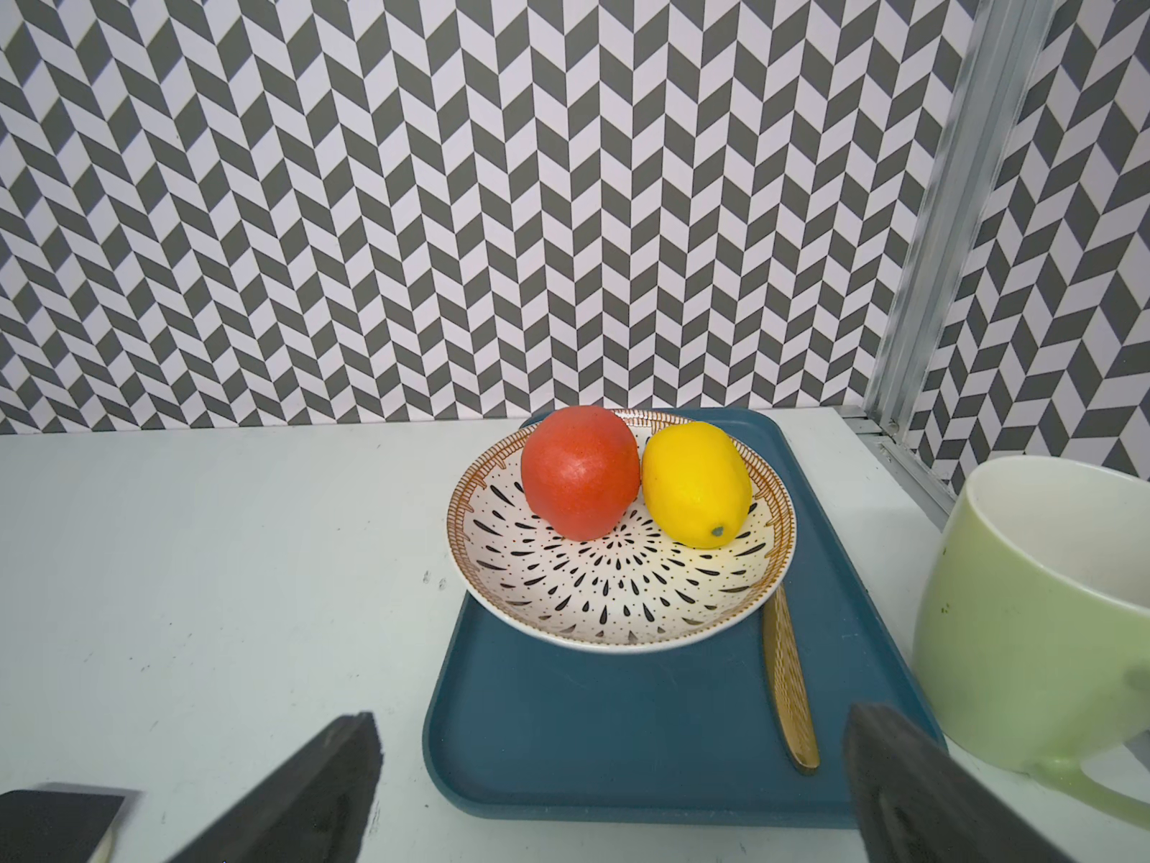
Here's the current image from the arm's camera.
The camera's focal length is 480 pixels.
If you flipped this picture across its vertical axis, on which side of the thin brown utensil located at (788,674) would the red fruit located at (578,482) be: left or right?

right

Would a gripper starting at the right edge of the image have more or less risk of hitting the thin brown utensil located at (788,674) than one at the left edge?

more

